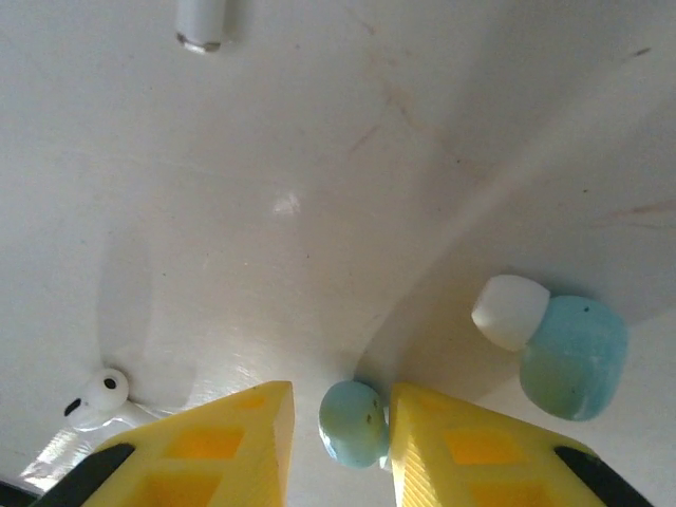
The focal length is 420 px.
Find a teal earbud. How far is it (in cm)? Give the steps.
Position in the image: (353, 425)
Edges: (353, 380), (353, 467)
Size in pixels = 467 - 380 = 87 px
Physical size ≈ 1.9 cm
Depth = focal length · physical size / size in pixels = 420 · 1.9 / 87 = 9.2 cm
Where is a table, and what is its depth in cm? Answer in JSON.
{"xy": [317, 160], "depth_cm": 6.9}
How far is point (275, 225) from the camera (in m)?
0.08
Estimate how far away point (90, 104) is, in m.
0.08
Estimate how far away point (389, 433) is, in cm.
9.6
